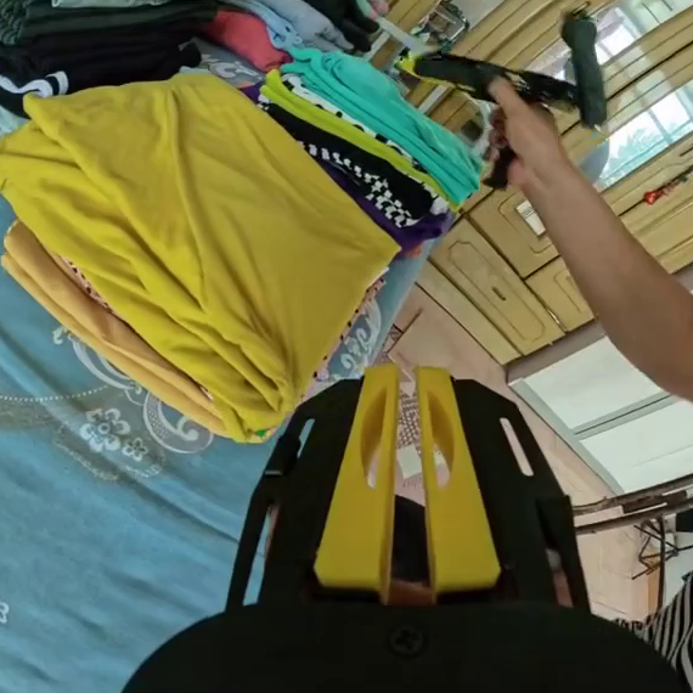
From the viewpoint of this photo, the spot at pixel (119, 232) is 22.2 centimeters away.
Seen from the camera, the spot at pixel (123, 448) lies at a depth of 23.8 centimeters.
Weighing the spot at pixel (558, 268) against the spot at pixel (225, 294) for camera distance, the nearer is the spot at pixel (225, 294).
